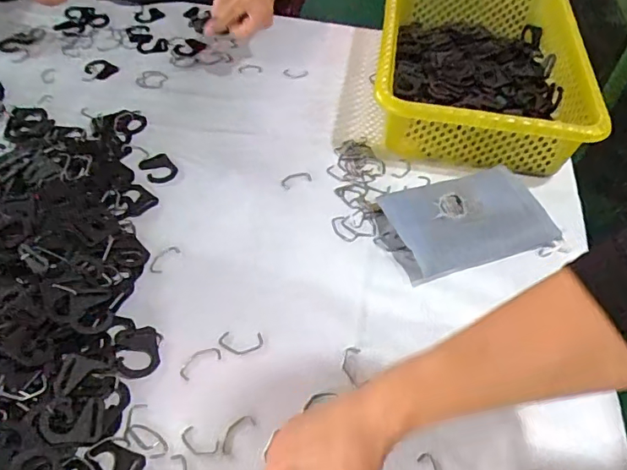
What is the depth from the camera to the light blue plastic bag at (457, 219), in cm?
54.0
